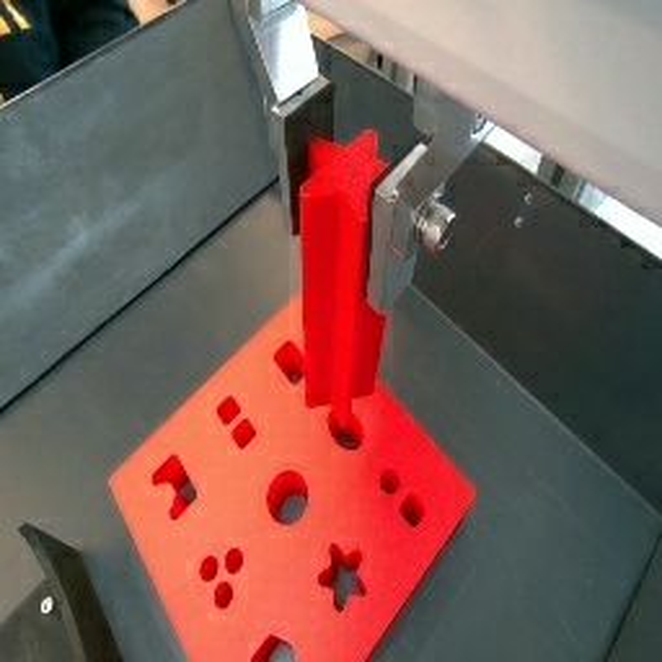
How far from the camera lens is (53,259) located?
18.11 inches

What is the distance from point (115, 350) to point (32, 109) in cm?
21.8

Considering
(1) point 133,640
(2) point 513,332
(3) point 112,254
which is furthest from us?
(3) point 112,254

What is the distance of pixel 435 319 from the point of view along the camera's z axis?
0.468 metres

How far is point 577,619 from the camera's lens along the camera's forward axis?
331mm

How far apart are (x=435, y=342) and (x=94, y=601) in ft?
1.250

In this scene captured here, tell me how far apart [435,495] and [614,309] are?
179 millimetres

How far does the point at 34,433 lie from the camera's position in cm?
43.3

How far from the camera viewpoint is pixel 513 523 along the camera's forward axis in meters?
0.366

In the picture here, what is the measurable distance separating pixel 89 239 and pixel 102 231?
0.052 ft

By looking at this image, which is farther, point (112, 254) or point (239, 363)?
point (112, 254)

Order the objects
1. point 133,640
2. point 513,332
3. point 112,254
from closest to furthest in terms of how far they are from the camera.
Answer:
1. point 133,640
2. point 513,332
3. point 112,254

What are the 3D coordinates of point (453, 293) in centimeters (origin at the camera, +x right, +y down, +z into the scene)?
(14.3, -3.1, 44.2)

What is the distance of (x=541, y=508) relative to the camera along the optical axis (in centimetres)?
37.1

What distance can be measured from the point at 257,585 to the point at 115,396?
24.4cm

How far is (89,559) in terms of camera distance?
37.3 cm

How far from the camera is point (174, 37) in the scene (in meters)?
0.513

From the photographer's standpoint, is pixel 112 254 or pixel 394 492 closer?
pixel 394 492

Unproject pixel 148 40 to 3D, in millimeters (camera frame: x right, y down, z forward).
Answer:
(-219, -273, 500)

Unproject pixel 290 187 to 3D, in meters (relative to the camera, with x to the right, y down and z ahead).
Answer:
(-0.011, -0.036, 0.135)

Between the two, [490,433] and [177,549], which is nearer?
[177,549]

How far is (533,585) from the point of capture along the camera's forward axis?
34.4 centimetres

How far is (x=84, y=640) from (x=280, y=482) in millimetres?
169
